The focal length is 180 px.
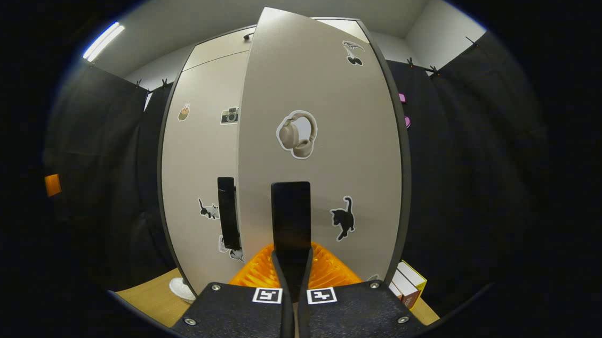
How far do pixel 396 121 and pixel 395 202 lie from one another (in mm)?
157

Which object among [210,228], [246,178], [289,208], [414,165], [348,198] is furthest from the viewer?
[414,165]

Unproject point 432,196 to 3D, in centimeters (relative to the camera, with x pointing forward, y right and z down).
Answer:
(71.2, 71.0, 17.4)

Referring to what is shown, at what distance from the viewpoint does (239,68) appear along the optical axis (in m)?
0.302

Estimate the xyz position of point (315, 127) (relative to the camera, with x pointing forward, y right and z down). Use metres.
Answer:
(0.209, 0.019, -0.059)

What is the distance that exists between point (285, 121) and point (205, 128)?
8.09 inches

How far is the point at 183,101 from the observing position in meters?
0.314

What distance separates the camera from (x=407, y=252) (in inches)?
27.54

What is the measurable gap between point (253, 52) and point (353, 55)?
0.188 m

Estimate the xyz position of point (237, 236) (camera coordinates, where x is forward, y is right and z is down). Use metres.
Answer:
(0.258, -0.107, 0.133)

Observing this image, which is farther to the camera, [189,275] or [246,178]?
[189,275]

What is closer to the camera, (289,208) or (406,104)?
(289,208)

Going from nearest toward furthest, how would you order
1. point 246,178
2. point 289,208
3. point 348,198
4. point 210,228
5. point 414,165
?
point 289,208 → point 246,178 → point 348,198 → point 210,228 → point 414,165

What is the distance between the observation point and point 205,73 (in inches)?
12.36

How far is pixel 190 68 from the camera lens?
326 millimetres

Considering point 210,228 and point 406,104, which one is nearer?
point 210,228

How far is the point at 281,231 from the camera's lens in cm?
13.6

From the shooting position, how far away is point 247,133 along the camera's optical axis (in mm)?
181

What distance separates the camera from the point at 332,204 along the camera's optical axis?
212mm

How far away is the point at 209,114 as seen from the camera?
30.0 cm

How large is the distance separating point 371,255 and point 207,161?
1.158 ft

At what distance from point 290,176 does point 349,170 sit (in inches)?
3.22

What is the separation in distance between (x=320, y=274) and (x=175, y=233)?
387mm
